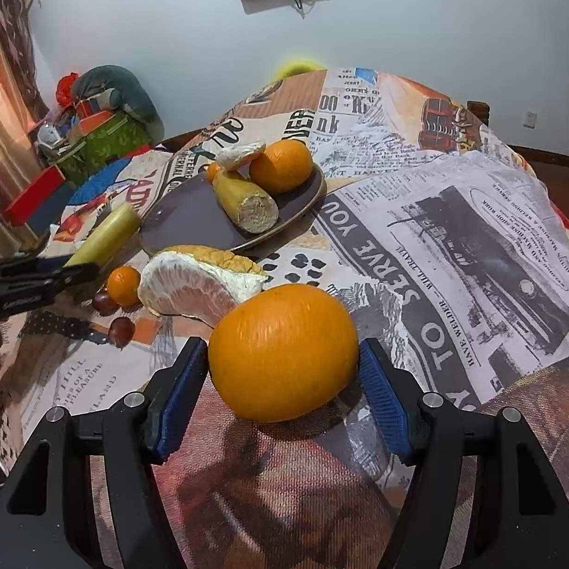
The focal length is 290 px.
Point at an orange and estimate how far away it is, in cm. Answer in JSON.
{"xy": [285, 351], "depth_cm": 9.5}
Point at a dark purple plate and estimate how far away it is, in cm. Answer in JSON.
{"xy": [189, 215], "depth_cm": 29.4}
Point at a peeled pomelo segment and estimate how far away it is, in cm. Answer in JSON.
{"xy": [179, 284], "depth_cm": 18.5}
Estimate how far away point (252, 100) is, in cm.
50.9
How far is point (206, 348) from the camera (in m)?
0.113
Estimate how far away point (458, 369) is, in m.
0.134
